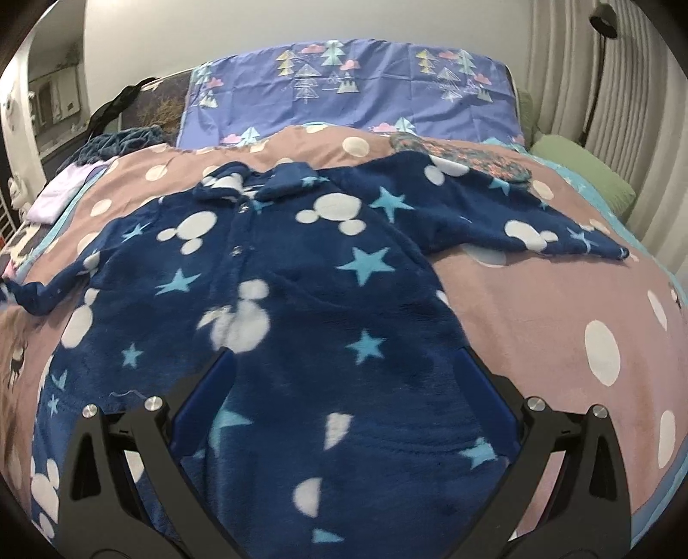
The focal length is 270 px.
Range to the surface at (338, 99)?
Approximately 859 mm.
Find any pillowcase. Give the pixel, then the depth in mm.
(344, 86), 842 mm
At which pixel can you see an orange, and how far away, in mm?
I can't spot any orange.
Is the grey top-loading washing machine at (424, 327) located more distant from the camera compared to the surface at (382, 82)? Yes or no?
No grey top-loading washing machine in view, so I can't say.
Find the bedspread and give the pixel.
(538, 301)
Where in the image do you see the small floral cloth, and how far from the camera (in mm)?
(456, 155), 356 mm
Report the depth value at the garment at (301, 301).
212 mm from the camera.
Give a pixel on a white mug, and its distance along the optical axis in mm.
This photo doesn't show any white mug.
